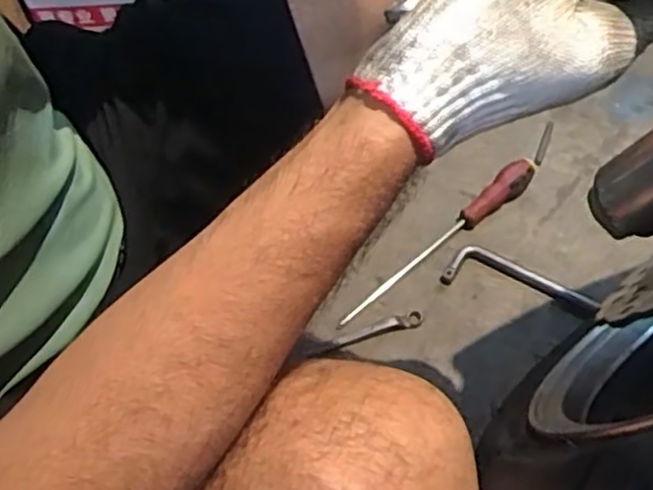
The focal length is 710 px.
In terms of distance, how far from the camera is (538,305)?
31.89 inches

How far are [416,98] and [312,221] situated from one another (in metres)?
0.060

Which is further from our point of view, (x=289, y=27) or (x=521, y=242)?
(x=521, y=242)

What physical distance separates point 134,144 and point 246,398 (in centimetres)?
31.6

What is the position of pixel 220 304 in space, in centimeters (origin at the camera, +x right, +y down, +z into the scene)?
(-4.1, 2.3, 27.3)

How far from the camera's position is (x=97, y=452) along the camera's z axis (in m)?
0.265

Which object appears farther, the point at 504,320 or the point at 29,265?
the point at 504,320

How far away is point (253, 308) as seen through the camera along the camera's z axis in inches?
10.77

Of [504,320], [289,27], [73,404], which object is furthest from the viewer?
[504,320]

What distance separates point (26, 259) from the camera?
16.15 inches

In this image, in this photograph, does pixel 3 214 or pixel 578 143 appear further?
pixel 578 143

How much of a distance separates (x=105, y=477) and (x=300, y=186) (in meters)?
0.131

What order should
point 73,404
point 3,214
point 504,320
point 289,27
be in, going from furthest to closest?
point 504,320, point 289,27, point 3,214, point 73,404

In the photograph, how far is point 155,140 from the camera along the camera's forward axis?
0.538 m

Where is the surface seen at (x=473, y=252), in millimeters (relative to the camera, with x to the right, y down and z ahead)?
(175, 9, 846)

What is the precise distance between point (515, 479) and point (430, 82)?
165 millimetres

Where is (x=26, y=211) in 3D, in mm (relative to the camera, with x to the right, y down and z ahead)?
(-168, -19, 396)

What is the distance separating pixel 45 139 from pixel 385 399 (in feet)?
0.915

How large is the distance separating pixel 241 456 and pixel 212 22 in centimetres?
32.7

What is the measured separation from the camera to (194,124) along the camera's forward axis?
528 millimetres

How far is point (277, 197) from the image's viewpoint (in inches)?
11.07

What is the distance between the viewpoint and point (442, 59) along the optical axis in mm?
262

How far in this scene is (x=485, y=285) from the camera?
829 millimetres
